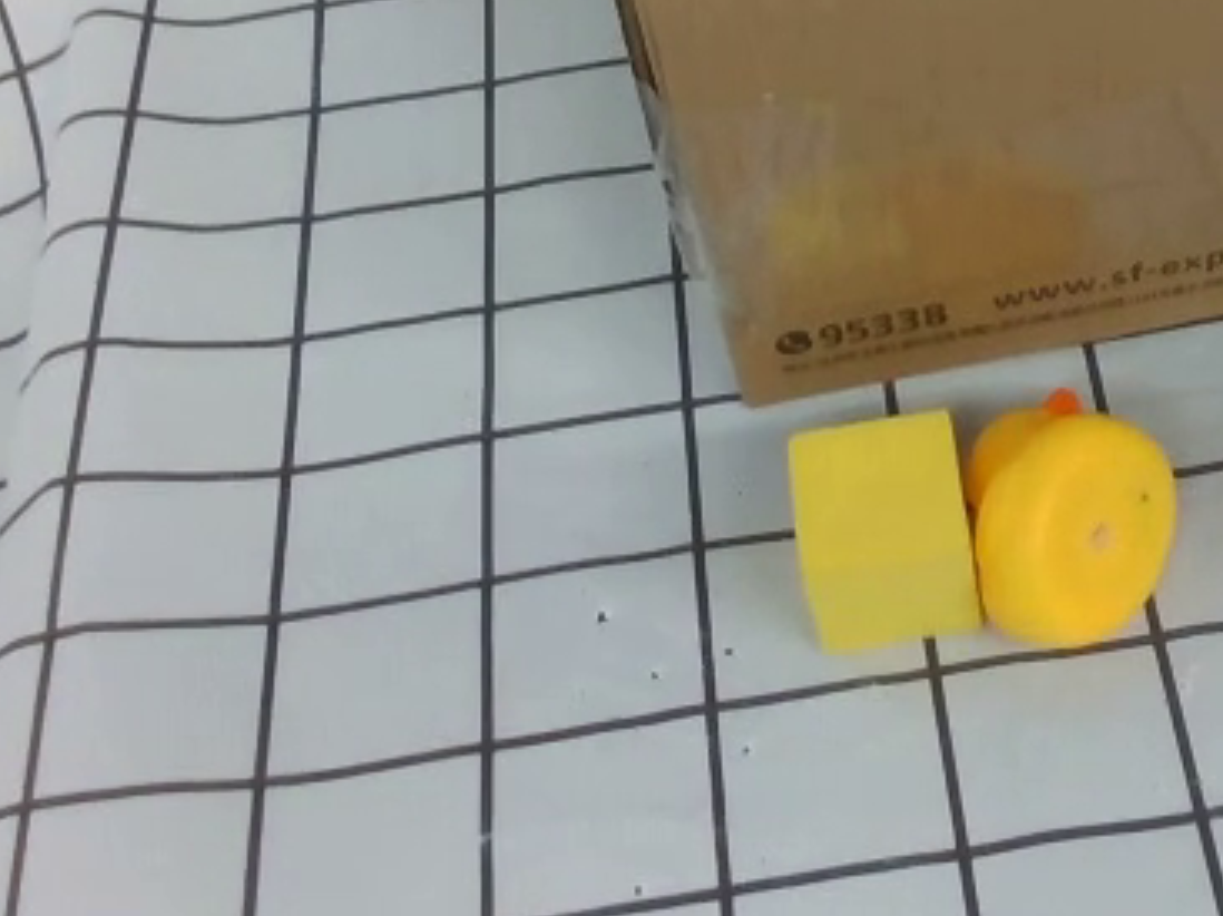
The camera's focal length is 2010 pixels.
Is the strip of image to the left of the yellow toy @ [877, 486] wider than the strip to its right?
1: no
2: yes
2
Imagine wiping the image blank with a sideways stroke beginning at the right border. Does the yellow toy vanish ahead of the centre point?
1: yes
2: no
1
